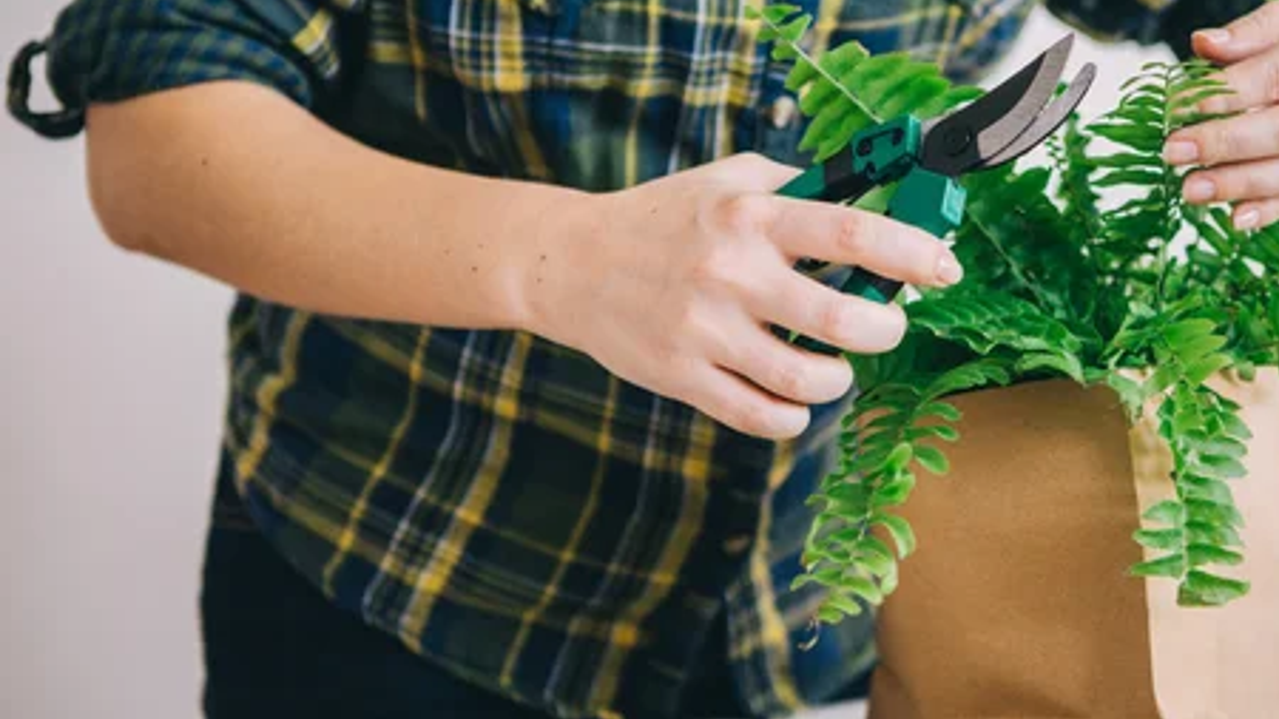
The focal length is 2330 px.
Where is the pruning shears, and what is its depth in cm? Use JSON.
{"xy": [942, 157], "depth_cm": 101.7}
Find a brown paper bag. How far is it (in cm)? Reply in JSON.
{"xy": [1092, 632], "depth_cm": 110.3}
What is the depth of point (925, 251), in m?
1.00
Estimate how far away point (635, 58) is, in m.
1.32
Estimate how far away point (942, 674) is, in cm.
116.8
